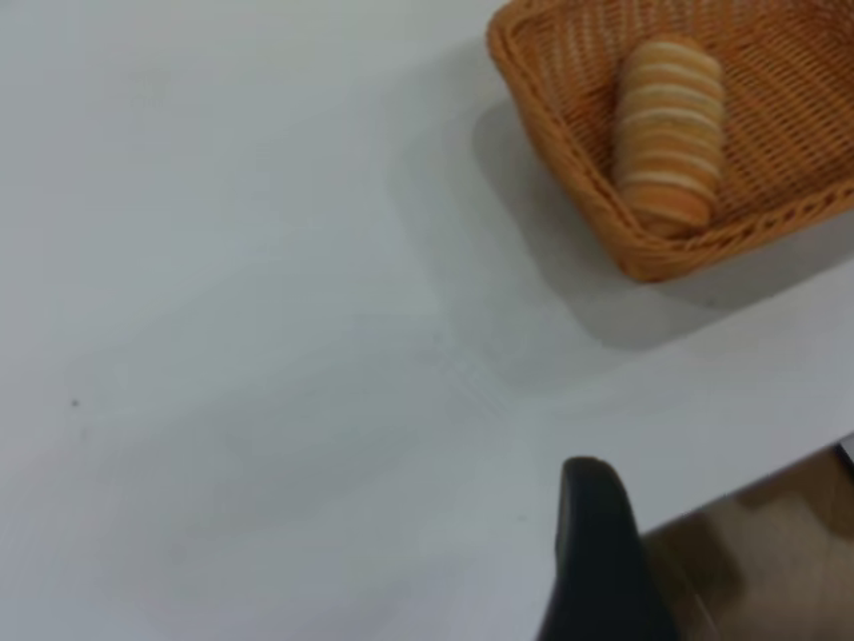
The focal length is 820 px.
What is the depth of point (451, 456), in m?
0.432
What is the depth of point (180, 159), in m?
0.564
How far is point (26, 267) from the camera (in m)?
0.519
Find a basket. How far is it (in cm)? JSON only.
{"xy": [534, 108], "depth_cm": 46.0}
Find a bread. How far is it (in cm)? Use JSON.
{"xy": [670, 134], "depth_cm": 47.8}
